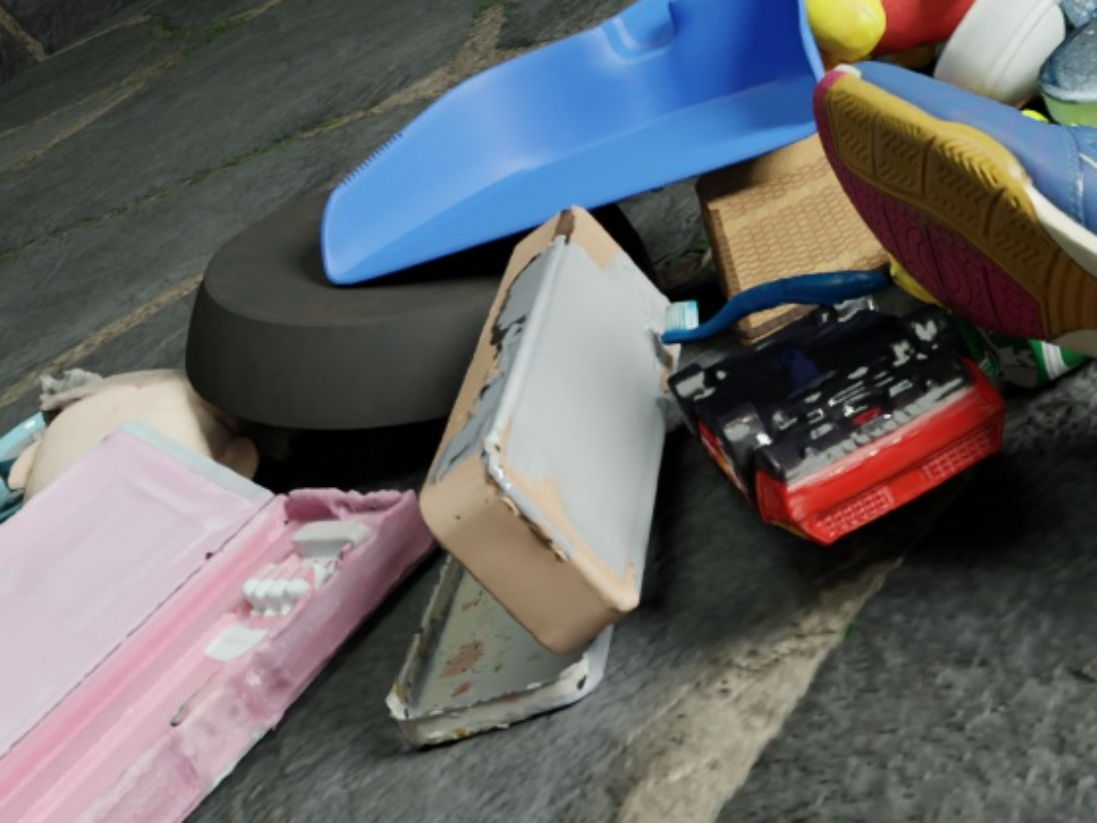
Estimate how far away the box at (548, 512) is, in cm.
65.5
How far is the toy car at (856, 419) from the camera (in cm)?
61.6
